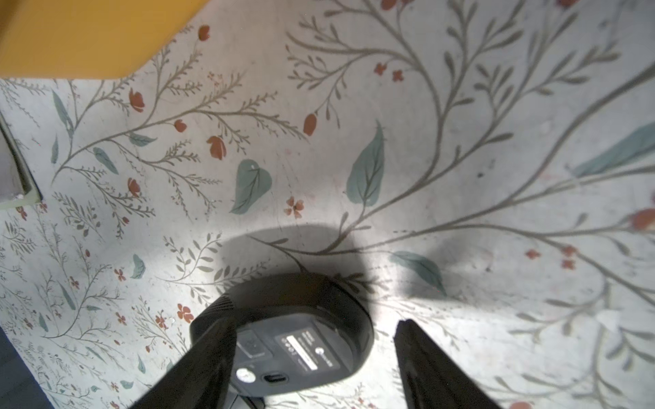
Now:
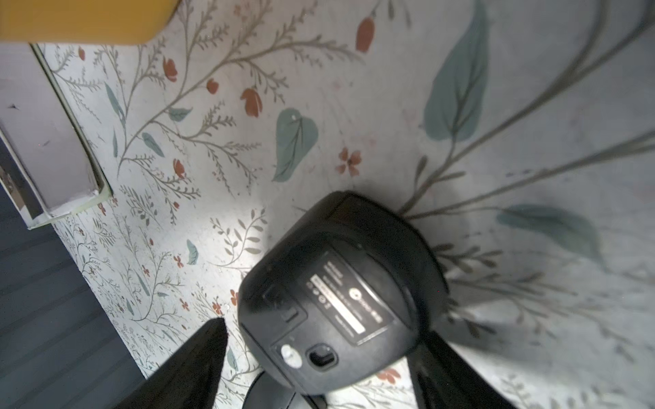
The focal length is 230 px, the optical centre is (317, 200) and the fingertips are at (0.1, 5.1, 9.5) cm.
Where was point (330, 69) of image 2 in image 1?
[283, 139]
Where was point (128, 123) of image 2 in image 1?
[76, 134]
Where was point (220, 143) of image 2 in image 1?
[182, 173]
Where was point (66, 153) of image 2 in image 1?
out of view
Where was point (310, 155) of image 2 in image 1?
[264, 198]
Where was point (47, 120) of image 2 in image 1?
out of view
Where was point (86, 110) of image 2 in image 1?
[19, 109]
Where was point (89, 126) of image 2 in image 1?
[20, 126]
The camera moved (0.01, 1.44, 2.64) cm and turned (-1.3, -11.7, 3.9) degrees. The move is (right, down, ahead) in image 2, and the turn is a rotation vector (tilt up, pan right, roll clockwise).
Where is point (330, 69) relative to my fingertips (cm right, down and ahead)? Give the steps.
Match in image 1: (283, 139)
Lens distortion: small
Corrected for the turn = (283, 139) rotated by (1.3, 11.7, -3.9) degrees = (326, 135)
Shift in y = 135 − 69 = 66 px
Pixels from centre = 135 − 200 = -65 px
Depth = (focal length × move down − pixels from centre × move ahead) ÷ shift = (230 × 1.44 − (-65) × 2.64) ÷ 66 = (331.2 − (-171.6)) ÷ 66 = 502.8 ÷ 66 = 7.6 cm
Right of the camera ≈ 0.4 cm
Down from the camera ≈ -4.1 cm
Offset = (right, down, depth) − fingertips = (0.4, -4.1, 7.6) − (0.1, 5.1, 9.5) = (0.3, -9.2, -1.9) cm
Would the fingertips close on that exact spot? no
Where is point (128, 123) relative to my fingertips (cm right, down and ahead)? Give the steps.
Match in image 1: (76, 134)
Lens distortion: small
Corrected for the turn = (76, 134) rotated by (1.3, 11.7, -3.9) degrees = (154, 152)
Shift in y = 152 − 123 = 29 px
Pixels from centre = 152 − 200 = -48 px
Depth = (focal length × move down − pixels from centre × move ahead) ÷ shift = (230 × 1.44 − (-48) × 2.64) ÷ 29 = (331.2 − (-126.72)) ÷ 29 = 457.92 ÷ 29 = 15.8 cm
Right of the camera ≈ -13.0 cm
Down from the camera ≈ -4.9 cm
Offset = (right, down, depth) − fingertips = (-13.0, -4.9, 15.8) − (0.1, 5.1, 9.5) = (-13.1, -10.0, 6.3) cm
Would the fingertips close on that exact spot? no
